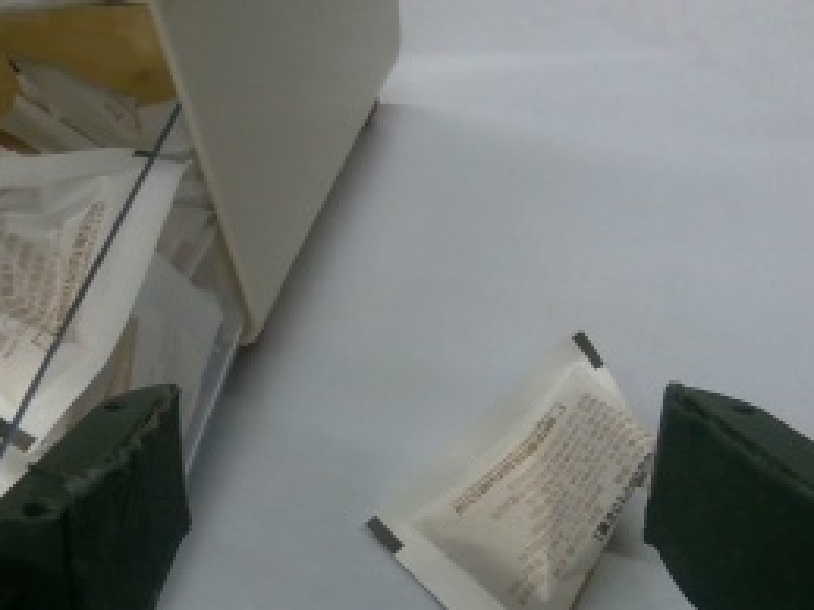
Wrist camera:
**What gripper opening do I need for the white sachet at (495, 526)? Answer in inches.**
2.2

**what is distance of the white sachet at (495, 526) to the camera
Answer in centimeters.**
14.8

